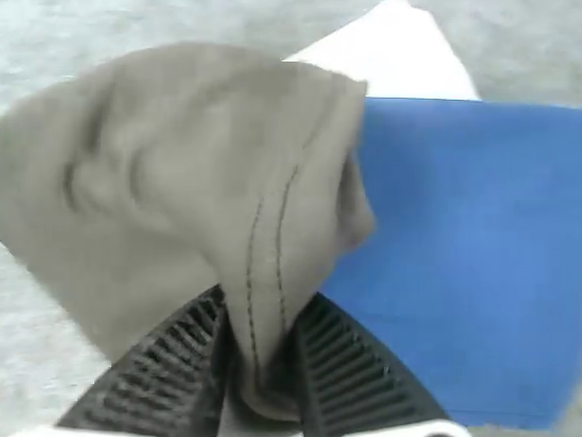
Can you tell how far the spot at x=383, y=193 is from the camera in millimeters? 229 mm
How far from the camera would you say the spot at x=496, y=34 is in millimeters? 240 mm
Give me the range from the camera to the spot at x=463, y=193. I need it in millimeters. 229 mm
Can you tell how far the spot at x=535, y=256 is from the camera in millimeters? 231 mm
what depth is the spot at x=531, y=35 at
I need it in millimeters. 240 mm
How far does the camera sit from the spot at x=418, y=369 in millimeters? 234 mm
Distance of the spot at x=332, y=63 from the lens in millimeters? 236 mm
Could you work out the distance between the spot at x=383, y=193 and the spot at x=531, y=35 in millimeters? 109 mm
